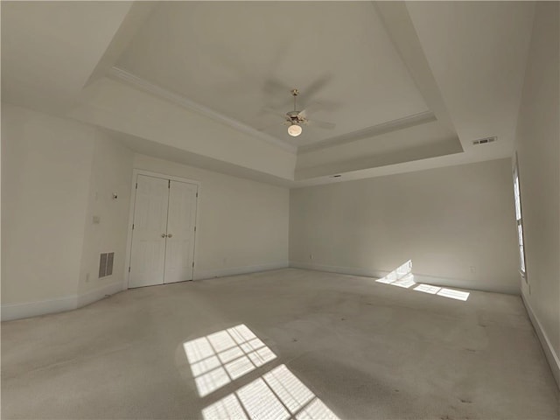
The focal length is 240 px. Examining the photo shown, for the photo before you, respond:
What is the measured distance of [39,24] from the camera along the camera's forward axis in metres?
1.86

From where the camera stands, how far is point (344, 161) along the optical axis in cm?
582

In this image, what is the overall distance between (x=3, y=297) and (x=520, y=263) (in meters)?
7.57

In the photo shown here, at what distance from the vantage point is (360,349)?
223 centimetres

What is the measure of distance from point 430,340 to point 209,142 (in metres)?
4.52

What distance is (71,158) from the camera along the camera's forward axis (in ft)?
10.9

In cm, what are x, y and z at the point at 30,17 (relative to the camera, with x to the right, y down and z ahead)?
(-189, -145, 180)

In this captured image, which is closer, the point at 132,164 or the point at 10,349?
the point at 10,349

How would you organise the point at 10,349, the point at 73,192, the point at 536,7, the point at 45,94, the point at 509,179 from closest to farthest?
the point at 536,7
the point at 10,349
the point at 45,94
the point at 73,192
the point at 509,179

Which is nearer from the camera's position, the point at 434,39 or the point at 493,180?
the point at 434,39

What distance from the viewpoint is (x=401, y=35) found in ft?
6.81

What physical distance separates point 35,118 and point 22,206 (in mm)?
1151

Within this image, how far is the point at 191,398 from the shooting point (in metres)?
1.55

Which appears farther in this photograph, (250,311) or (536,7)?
(250,311)

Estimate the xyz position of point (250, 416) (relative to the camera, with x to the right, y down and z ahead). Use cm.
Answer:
(-17, 121, 140)

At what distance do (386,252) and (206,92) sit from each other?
5.21 m

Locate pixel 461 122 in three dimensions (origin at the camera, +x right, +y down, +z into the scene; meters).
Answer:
(2.52, -1.21, 3.30)

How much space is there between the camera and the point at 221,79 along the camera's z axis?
131 inches

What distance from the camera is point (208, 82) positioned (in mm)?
3422

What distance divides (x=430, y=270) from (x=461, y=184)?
196 centimetres

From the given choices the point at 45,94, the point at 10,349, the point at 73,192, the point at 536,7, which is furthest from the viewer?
the point at 73,192

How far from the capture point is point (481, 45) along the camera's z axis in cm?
203

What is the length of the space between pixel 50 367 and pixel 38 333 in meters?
0.93
